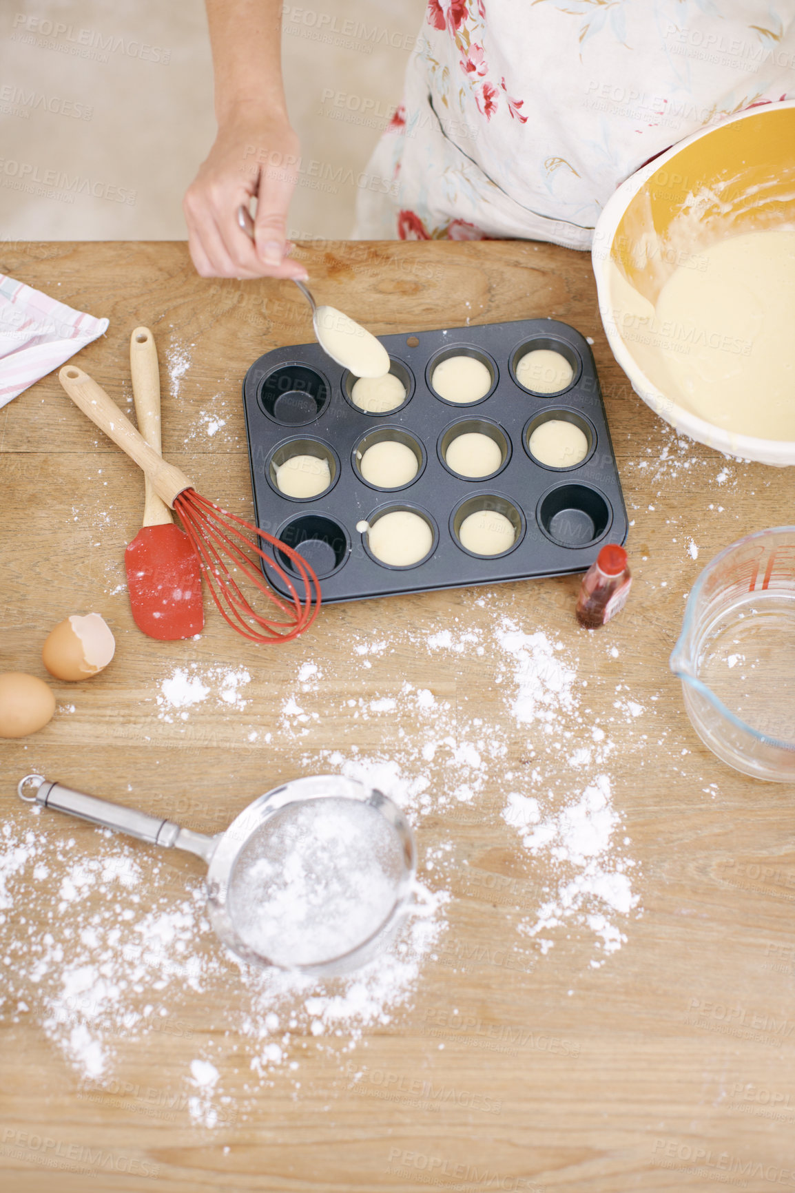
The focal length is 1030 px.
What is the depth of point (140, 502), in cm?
73.1
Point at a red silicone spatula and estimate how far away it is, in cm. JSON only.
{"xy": [158, 532], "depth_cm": 71.3}
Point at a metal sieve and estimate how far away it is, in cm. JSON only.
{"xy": [285, 853], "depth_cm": 63.5}
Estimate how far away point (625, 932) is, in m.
0.63
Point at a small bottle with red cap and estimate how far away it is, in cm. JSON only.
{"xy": [604, 587], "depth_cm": 64.8}
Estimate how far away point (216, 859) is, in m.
0.62
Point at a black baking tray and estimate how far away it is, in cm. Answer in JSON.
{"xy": [437, 494], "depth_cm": 71.9}
